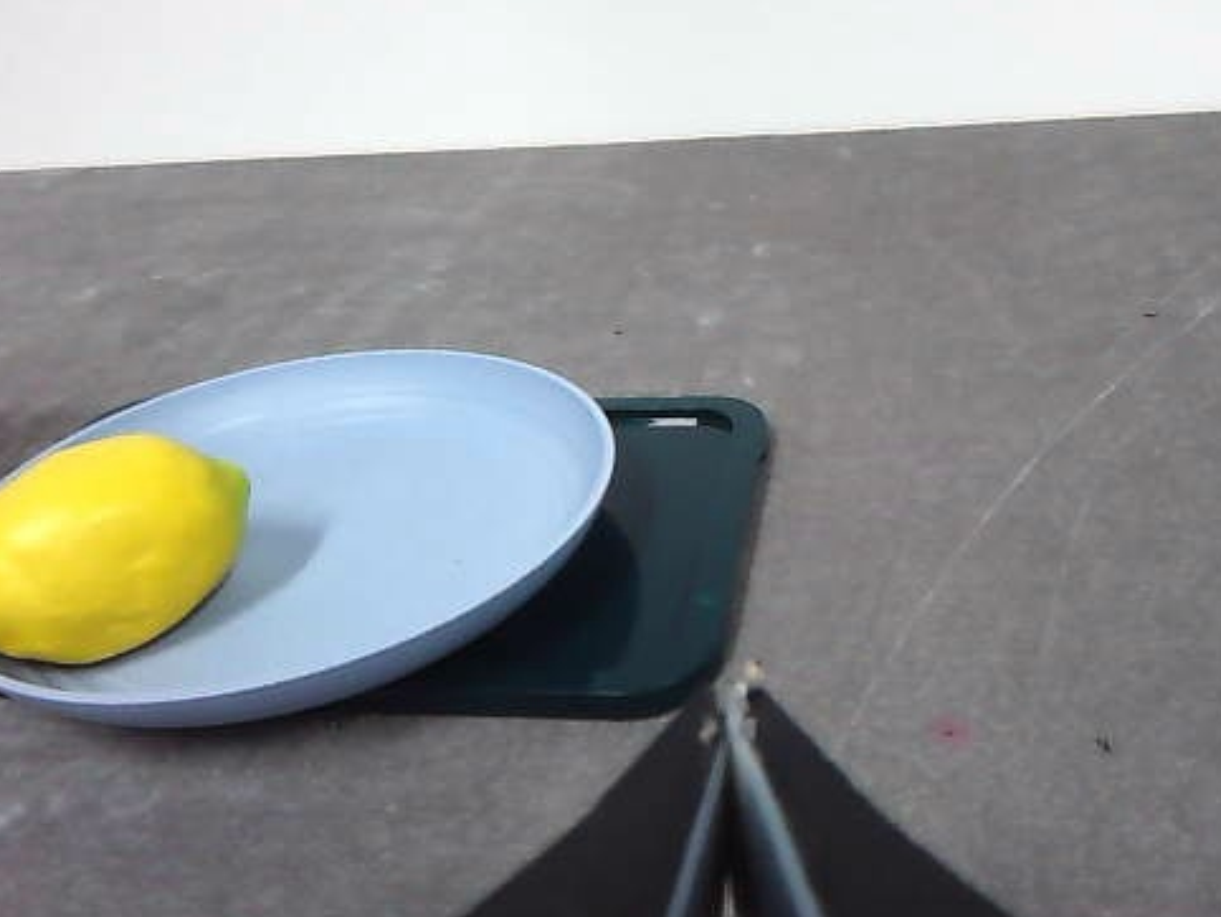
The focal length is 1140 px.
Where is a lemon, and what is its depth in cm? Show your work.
Position in the image: (94, 545)
Edge pixels: (46, 457), (156, 640)
Size in the image = sqrt((156 - 46)^2 + (640 - 457)^2) = 214 px
Physical size ≈ 5.8 cm
Depth = focal length * physical size / size in the image = 1140 * 5.8 / 214 = 30.9 cm
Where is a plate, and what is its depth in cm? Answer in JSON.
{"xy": [444, 487], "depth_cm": 38.9}
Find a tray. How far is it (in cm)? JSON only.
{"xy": [659, 578], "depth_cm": 34.4}
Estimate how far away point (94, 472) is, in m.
0.311
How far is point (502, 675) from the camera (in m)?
0.313
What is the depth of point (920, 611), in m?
0.328
